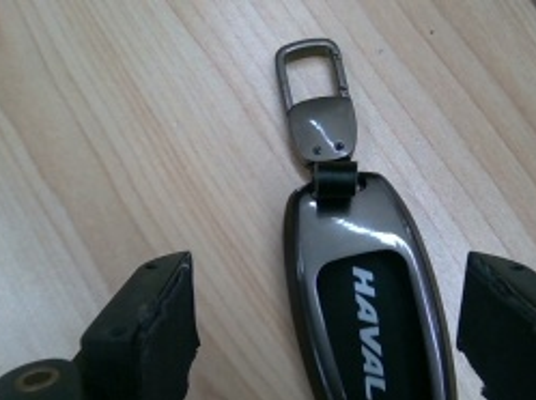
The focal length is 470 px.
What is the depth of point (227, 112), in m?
0.153
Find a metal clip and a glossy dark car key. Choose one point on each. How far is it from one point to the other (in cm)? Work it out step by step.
Metal clip: pixel (321, 117), depth: about 14.4 cm
Glossy dark car key: pixel (362, 291), depth: about 12.9 cm
Gap across the image: about 5.4 cm
Depth gap = 14.4 - 12.9 = 1.5 cm
Total distance = sqrt(gap across the image^2 + depth gap^2) = sqrt(5.4^2 + 1.5^2) = 5.6 cm
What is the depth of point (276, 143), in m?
0.152
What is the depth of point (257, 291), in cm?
14.6
